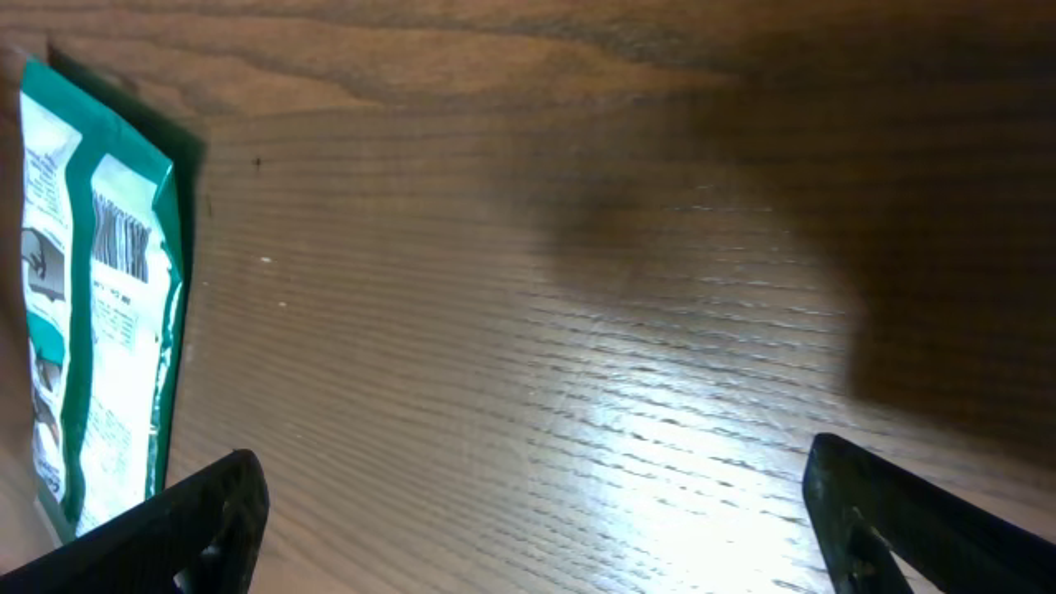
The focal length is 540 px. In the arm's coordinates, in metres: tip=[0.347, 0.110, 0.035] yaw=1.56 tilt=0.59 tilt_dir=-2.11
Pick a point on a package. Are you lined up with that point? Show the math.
Package: pixel (101, 213)
Spot straight below the gripper: (615, 410)
Error right in the image ≈ -0.227 m
Error up in the image ≈ 0.050 m
Image right, in the arm's axes = (cos(yaw), sin(yaw)) = (cos(1.56), sin(1.56)) = (0.011, 1.000)
Image up, in the arm's axes = (-sin(yaw), cos(yaw)) = (-1.000, 0.011)
Move = error right × image right + error up × image up = -0.227 × (0.011, 1.000) + 0.050 × (-1.000, 0.011) = (-0.052, -0.226) m
Goal = tip + move = (0.347, 0.110) + (-0.052, -0.226) = (0.295, -0.116) m
Distance to move = √((-0.052)² + (-0.226)²) = 0.232 m
Lined up (within 0.02 m)? 0.232 ≥ 0.02, so no
